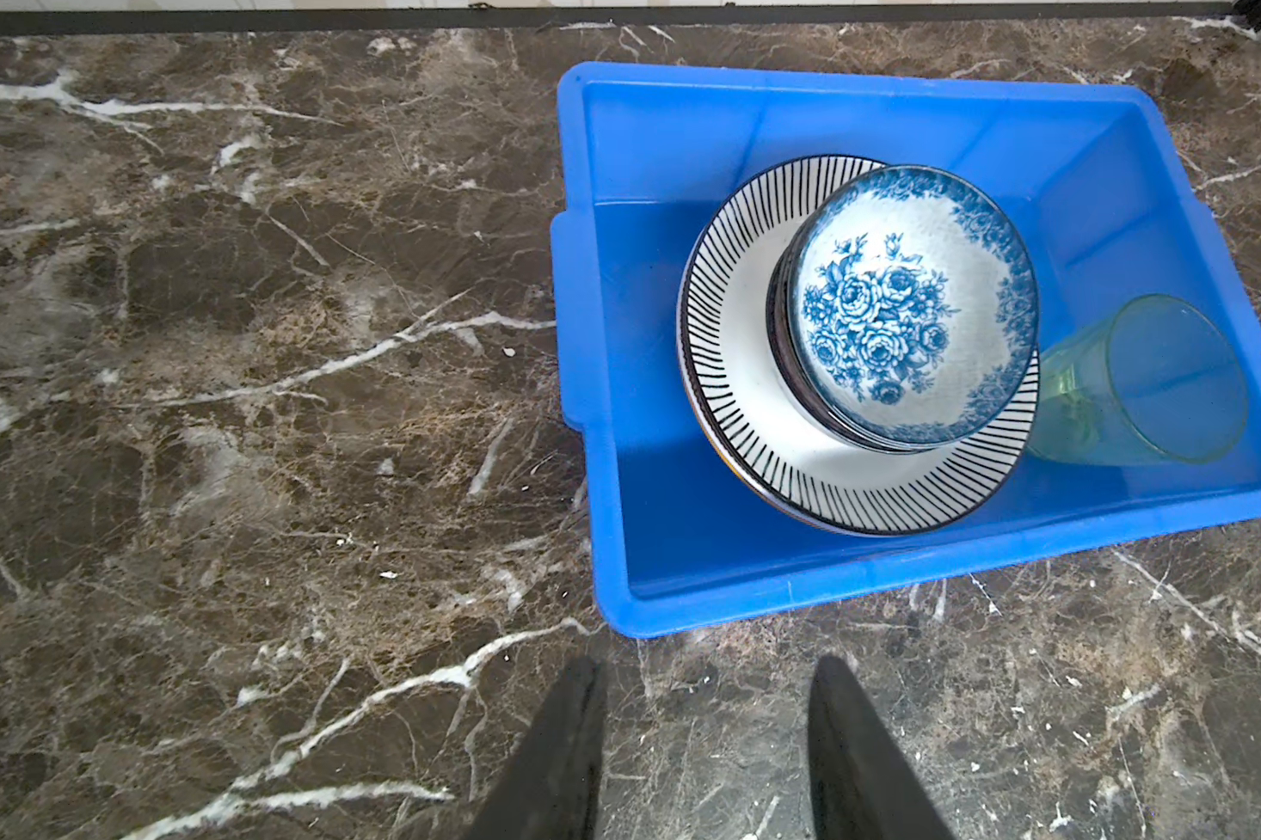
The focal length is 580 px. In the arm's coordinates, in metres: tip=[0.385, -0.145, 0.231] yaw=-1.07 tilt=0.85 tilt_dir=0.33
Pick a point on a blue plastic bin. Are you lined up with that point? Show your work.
Blue plastic bin: at (669, 132)
Where the gripper would land, going straight down: (632, 648)
Error right in the picture ≈ 0.013 m
Error up in the picture ≈ 0.238 m
Picture right, in the arm's axes = (cos(yaw), sin(yaw)) = (cos(-1.07), sin(-1.07)) = (0.480, -0.877)
Picture up, in the arm's axes = (-sin(yaw), cos(yaw)) = (0.877, 0.480)
Move = error right × picture right + error up × picture up = 0.013 × (0.480, -0.877) + 0.238 × (0.877, 0.480) = (0.215, 0.103) m
Target = tip + move = (0.385, -0.145) + (0.215, 0.103) = (0.600, -0.042) m
Length of the move = √(0.215² + 0.103²) = 0.238 m
Lined up (within 0.02 m)? 0.238 ≥ 0.02, so no
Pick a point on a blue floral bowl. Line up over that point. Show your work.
Blue floral bowl: at (904, 293)
Where the gripper would land, going straight down: (632, 648)
Error right in the picture ≈ 0.136 m
Error up in the picture ≈ 0.153 m
Picture right, in the arm's axes = (cos(yaw), sin(yaw)) = (cos(-1.07), sin(-1.07)) = (0.480, -0.877)
Picture up, in the arm's axes = (-sin(yaw), cos(yaw)) = (0.877, 0.480)
Move = error right × picture right + error up × picture up = 0.136 × (0.480, -0.877) + 0.153 × (0.877, 0.480) = (0.199, -0.046) m
Target = tip + move = (0.385, -0.145) + (0.199, -0.046) = (0.584, -0.191) m
Length of the move = √(0.199² + (-0.046)²) = 0.204 m
Lined up to begin with (within 0.02 m)? 0.204 ≥ 0.02, so no
